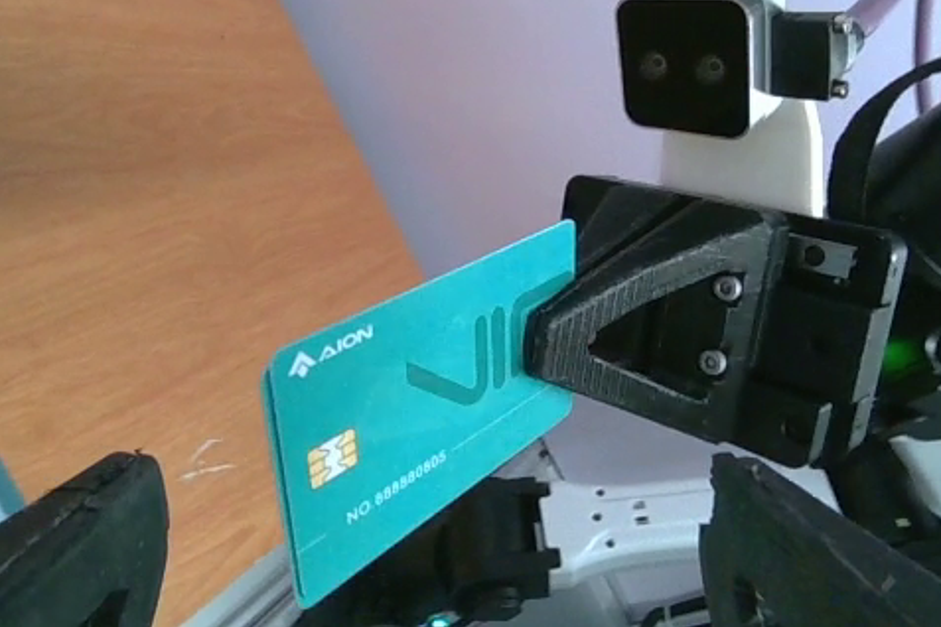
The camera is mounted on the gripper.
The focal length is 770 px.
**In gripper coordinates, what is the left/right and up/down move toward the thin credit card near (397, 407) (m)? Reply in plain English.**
To center the thin credit card near (397, 407) on the tool axis, the gripper moves 0.007m to the left and 0.026m down.

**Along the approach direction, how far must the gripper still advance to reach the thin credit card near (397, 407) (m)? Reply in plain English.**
The thin credit card near (397, 407) lies ahead of the gripper tips, along the gripper axis, by 0.048m.

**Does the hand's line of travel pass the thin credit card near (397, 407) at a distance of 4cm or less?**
yes

